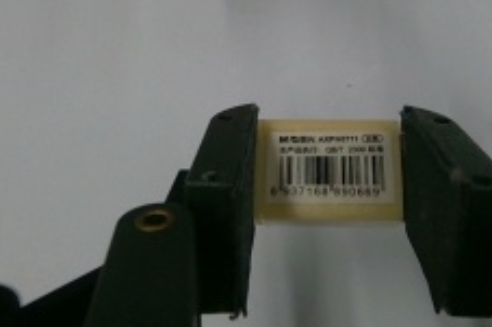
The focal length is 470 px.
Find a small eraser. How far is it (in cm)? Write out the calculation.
Position in the image: (328, 178)
Endpoints: (328, 122), (328, 221)
Size in the image = 221 − 122 = 99 px
True size ≈ 1.9 cm
Distance = focal length × true size ÷ size in the image = 470 × 1.9 ÷ 99 = 9.0 cm
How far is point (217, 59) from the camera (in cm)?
17.5
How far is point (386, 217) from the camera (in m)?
0.087
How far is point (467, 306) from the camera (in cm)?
6.8
